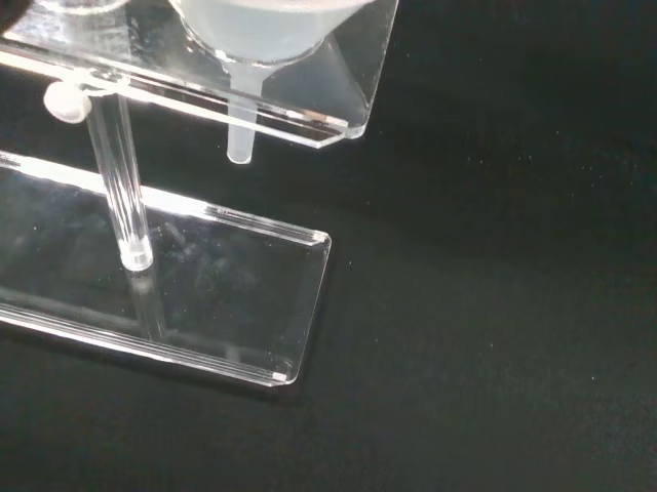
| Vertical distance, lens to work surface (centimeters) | 30.5 |
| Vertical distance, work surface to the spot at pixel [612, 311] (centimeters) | 0.0 |
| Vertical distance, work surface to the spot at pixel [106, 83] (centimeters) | 17.3 |
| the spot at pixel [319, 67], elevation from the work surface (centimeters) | 18.0 |
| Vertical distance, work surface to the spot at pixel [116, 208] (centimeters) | 5.9 |
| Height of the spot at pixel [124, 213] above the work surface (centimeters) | 5.5 |
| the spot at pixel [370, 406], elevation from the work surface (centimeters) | 0.0 |
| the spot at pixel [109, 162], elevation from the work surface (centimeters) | 9.1 |
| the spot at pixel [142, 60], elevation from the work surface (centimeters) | 17.8 |
